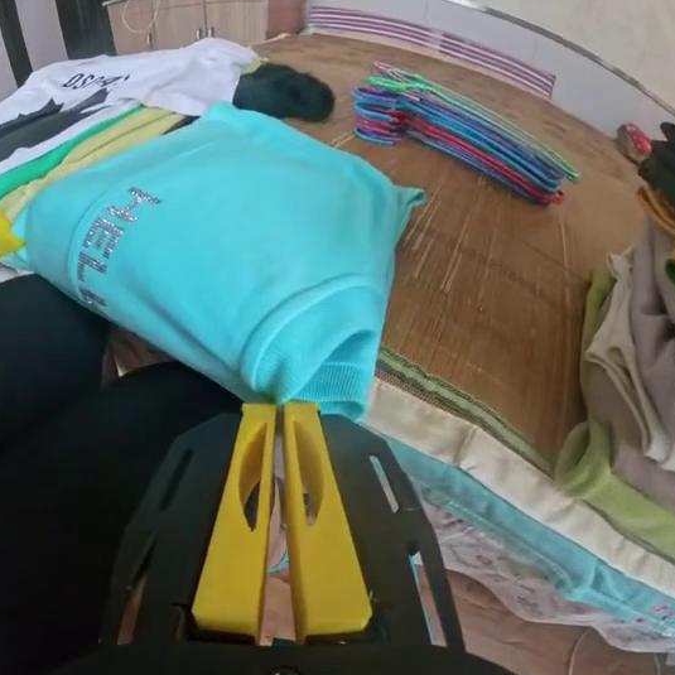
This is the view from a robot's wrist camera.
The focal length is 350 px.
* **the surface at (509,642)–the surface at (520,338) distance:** 86.1 cm.
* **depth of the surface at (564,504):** 26.2 cm.
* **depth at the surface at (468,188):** 55.7 cm.
